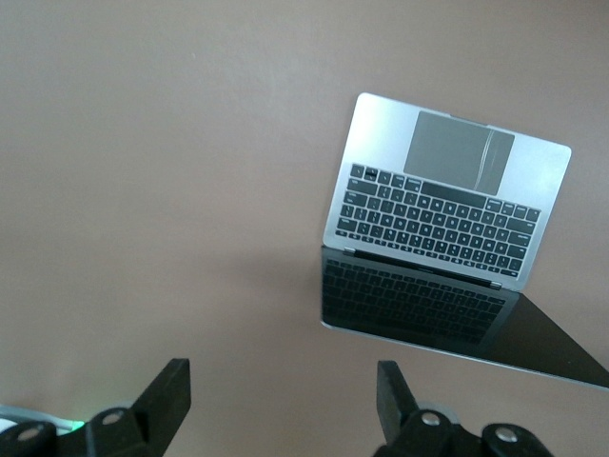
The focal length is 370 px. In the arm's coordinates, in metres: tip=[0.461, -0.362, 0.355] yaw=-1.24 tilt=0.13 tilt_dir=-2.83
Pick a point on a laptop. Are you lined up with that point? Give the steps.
Laptop: pixel (448, 205)
Spot straight below the gripper: (300, 222)
Gap right in the image ≈ 0.205 m
Gap up in the image ≈ 0.021 m
Image right, in the arm's axes = (cos(yaw), sin(yaw)) = (cos(-1.24), sin(-1.24)) = (0.325, -0.946)
Image up, in the arm's axes = (-sin(yaw), cos(yaw)) = (0.946, 0.325)
Move = gap right × image right + gap up × image up = 0.205 × (0.325, -0.946) + 0.021 × (0.946, 0.325) = (0.086, -0.187) m
Target = tip + move = (0.461, -0.362) + (0.086, -0.187) = (0.547, -0.549) m
Length of the move = √(0.086² + (-0.187)²) = 0.206 m
Lined up (within 0.02 m)? 0.206 ≥ 0.02, so no
